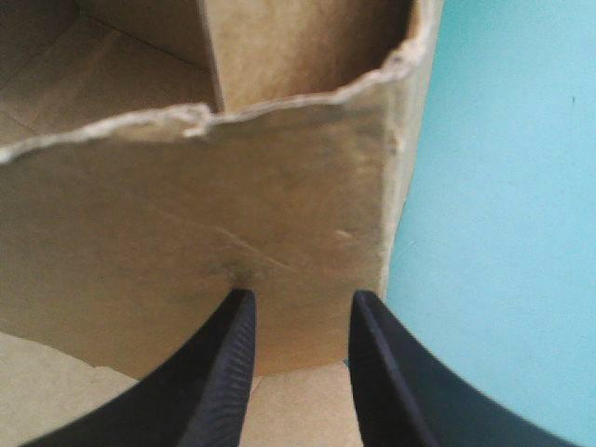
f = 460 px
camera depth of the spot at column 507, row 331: 8.5 in
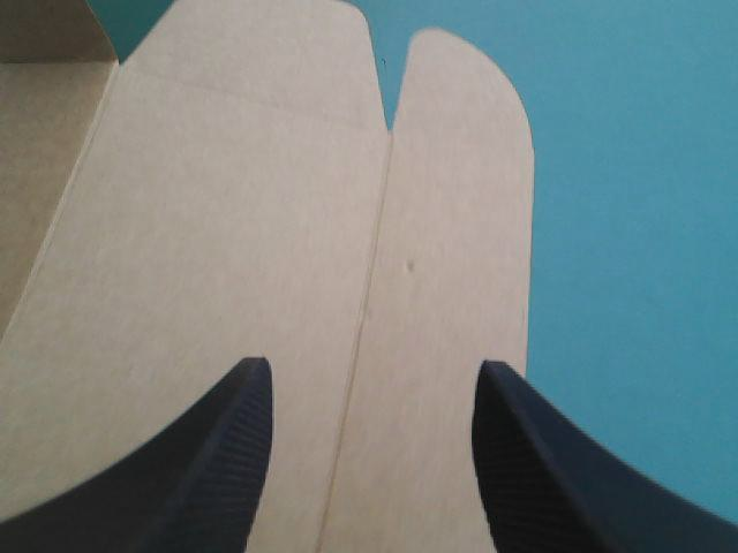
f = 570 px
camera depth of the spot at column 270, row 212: 14.0 in
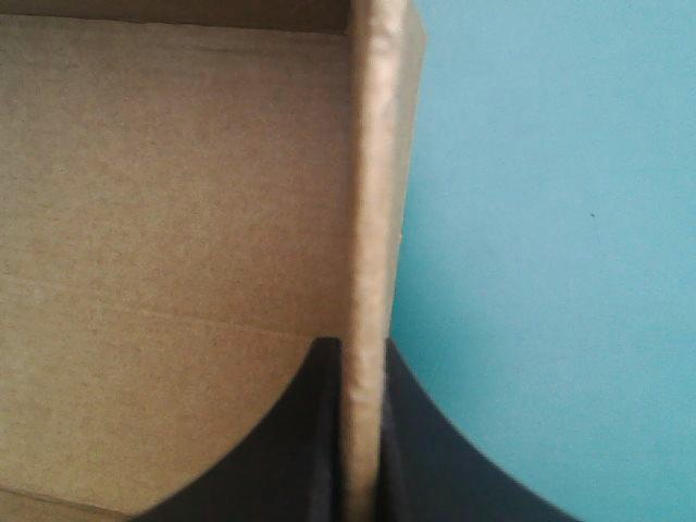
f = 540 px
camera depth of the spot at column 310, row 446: 3.0 in
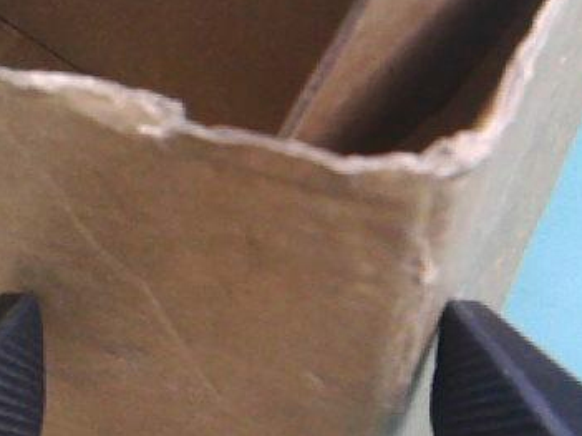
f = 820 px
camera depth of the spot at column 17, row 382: 4.2 in
